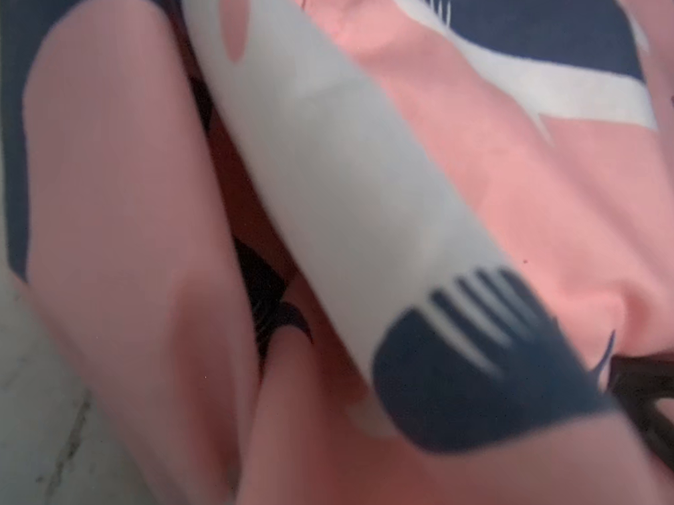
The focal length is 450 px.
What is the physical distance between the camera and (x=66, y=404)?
0.269 ft

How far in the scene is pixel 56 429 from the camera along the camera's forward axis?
80 millimetres

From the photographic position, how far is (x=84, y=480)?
0.080 m

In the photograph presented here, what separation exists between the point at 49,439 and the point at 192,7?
0.078 metres

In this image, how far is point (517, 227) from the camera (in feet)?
0.404

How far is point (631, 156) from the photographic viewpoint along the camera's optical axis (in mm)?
146

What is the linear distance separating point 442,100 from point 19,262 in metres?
0.099

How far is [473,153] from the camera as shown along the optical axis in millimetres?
119

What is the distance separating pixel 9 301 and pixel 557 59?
0.507ft

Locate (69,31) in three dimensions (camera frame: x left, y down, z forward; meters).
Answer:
(0.044, -0.034, 0.075)

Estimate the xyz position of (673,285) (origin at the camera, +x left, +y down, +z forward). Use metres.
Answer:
(-0.106, 0.011, 0.150)

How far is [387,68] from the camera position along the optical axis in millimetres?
115

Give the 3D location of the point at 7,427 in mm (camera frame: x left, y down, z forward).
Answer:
(62, 31, 76)

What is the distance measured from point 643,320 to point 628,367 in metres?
0.018

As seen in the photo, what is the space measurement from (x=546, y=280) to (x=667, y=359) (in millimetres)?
69

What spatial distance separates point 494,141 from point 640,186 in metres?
0.058

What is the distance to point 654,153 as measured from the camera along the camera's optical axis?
0.495ft

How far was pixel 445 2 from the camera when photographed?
136mm
